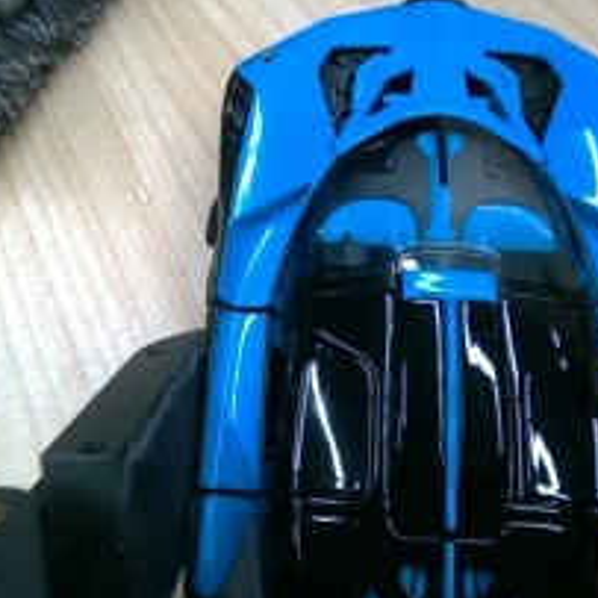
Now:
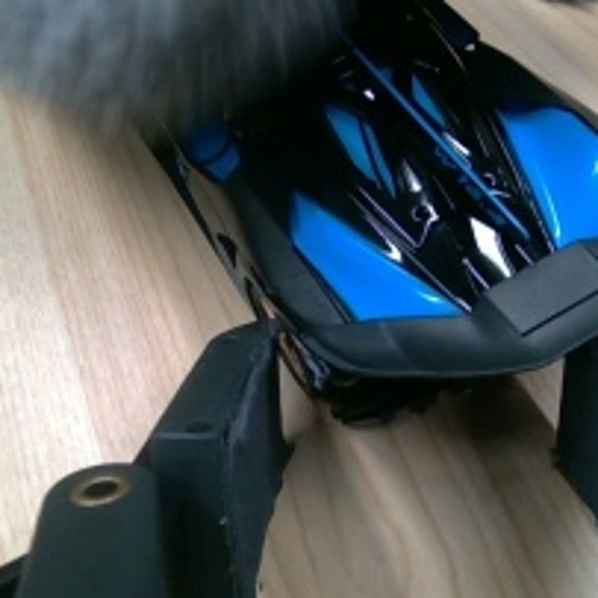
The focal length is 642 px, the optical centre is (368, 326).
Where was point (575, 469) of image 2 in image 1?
on the gripper
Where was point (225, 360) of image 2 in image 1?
on the gripper
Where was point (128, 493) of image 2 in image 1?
on the gripper
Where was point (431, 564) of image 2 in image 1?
out of view
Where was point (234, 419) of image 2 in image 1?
on the gripper
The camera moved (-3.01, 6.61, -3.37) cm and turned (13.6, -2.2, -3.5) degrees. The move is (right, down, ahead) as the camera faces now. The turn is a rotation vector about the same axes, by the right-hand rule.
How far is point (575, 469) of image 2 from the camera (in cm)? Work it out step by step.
In image 1: it moves with the camera, so can't triangulate
Depth by eye: about 8.8 cm
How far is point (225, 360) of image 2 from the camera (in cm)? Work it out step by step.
In image 1: it moves with the camera, so can't triangulate
Depth by eye: about 8.1 cm
